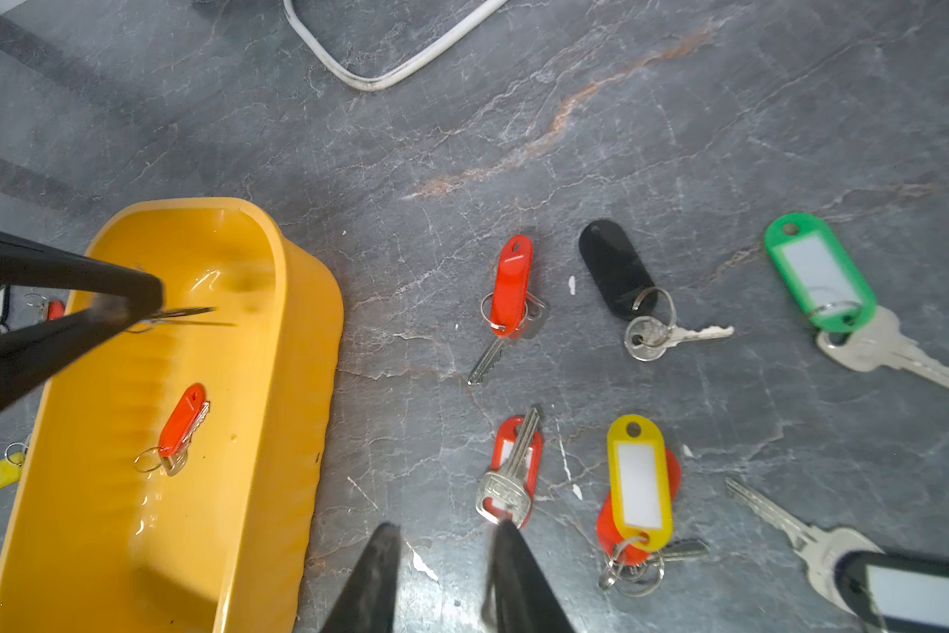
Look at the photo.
which way does the yellow-tagged key at (635, 441) need to move to get to the green-tagged key at (825, 280)? left or right?
[1] left
[2] right
Answer: 2
Up or down in the image: which way must the yellow-tagged key at (635, 441) move to reach the green-tagged key at (825, 280)?
[1] down
[2] up
Answer: 2
gripper goes 2 inches forward, fingertips past the green-tagged key at (825, 280)?
[1] Yes
[2] No
Answer: 2
